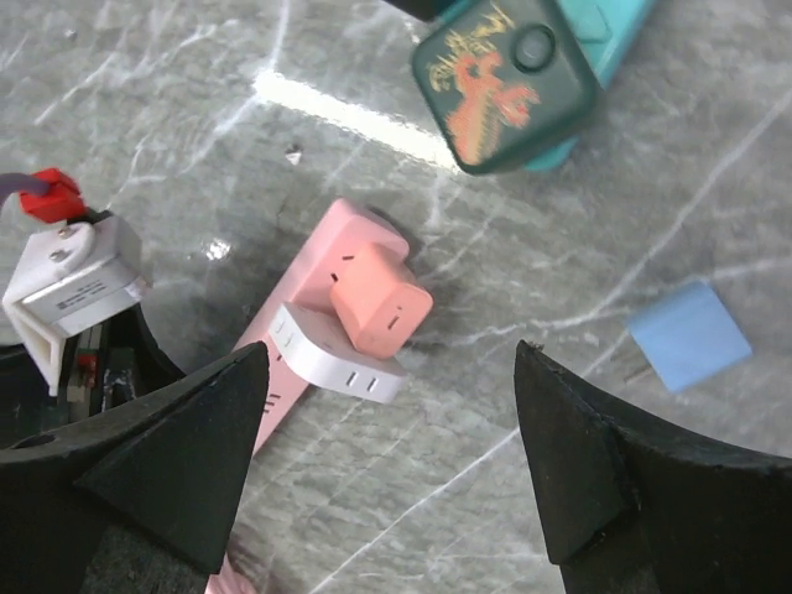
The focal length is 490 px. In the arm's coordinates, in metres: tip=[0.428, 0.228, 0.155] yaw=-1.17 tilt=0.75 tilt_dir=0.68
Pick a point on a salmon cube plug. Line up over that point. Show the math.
Salmon cube plug: at (381, 301)
Spot straight below the gripper: (458, 288)
Gap right in the picture: about -0.026 m
Gap up in the picture: about 0.002 m
Picture right, in the arm's axes = (cos(yaw), sin(yaw)) = (cos(-1.17), sin(-1.17)) = (0.390, -0.921)
Picture up, in the arm's axes = (-sin(yaw), cos(yaw)) = (0.921, 0.390)
Move = gap right * picture right + gap up * picture up = -0.026 * (0.390, -0.921) + 0.002 * (0.921, 0.390) = (-0.008, 0.025) m
Goal = tip + move = (0.428, 0.228) + (-0.008, 0.025) = (0.420, 0.253) m
Distance to move = sqrt((-0.008)^2 + 0.025^2) = 0.026 m
Lined up already (within 0.02 m)? 0.026 >= 0.02, so no
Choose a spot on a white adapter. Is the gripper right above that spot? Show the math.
White adapter: at (332, 352)
Spot straight below the gripper: (458, 288)
Gap right in the picture: about -0.042 m
Gap up in the picture: about -0.017 m
Picture right, in the arm's axes = (cos(yaw), sin(yaw)) = (cos(-1.17), sin(-1.17)) = (0.390, -0.921)
Picture up, in the arm's axes = (-sin(yaw), cos(yaw)) = (0.921, 0.390)
Move = gap right * picture right + gap up * picture up = -0.042 * (0.390, -0.921) + (-0.017) * (0.921, 0.390) = (-0.032, 0.032) m
Goal = tip + move = (0.428, 0.228) + (-0.032, 0.032) = (0.396, 0.260) m
Distance to move = sqrt((-0.032)^2 + 0.032^2) = 0.045 m
Lined up (within 0.02 m)? 0.045 >= 0.02, so no
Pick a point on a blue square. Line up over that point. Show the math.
Blue square: at (689, 334)
Spot straight below the gripper: (458, 288)
Gap right in the picture: about 0.117 m
Gap up in the picture: about -0.015 m
Picture right, in the arm's axes = (cos(yaw), sin(yaw)) = (cos(-1.17), sin(-1.17)) = (0.390, -0.921)
Picture up, in the arm's axes = (-sin(yaw), cos(yaw)) = (0.921, 0.390)
Move = gap right * picture right + gap up * picture up = 0.117 * (0.390, -0.921) + (-0.015) * (0.921, 0.390) = (0.032, -0.114) m
Goal = tip + move = (0.428, 0.228) + (0.032, -0.114) = (0.460, 0.114) m
Distance to move = sqrt(0.032^2 + (-0.114)^2) = 0.118 m
Lined up already (within 0.02 m)? 0.118 >= 0.02, so no
